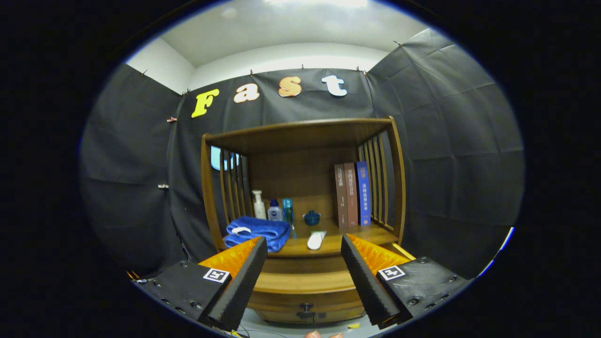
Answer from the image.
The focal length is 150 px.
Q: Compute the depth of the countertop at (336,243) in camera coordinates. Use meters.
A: About 0.397 m.
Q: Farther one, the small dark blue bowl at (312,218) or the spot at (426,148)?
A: I'd go with the spot at (426,148).
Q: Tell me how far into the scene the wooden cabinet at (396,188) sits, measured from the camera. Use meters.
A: Its depth is about 0.352 m.
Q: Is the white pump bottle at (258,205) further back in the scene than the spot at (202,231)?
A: Nope.
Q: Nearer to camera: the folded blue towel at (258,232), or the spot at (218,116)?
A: That's the folded blue towel at (258,232).
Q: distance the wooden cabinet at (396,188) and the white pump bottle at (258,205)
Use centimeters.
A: Estimated: 48.2 cm.
